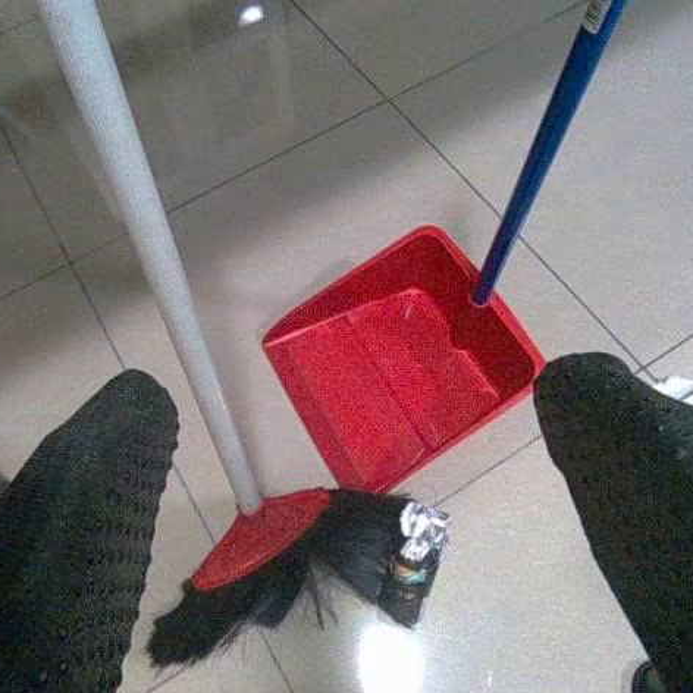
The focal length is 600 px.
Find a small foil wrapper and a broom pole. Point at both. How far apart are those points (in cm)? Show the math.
Small foil wrapper: at (425, 524), depth ≈ 65.8 cm
Broom pole: at (75, 28), depth ≈ 20.9 cm
Offset across the image ≈ 37.1 cm
Depth offset = 65.8 - 20.9 = 44.9 cm
Straight-line distance = √(offset across the image² + depth offset²) = √(37.1² + 44.9²) = 58.2 cm
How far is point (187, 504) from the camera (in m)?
0.708
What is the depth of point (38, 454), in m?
0.075
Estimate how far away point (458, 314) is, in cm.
73.4
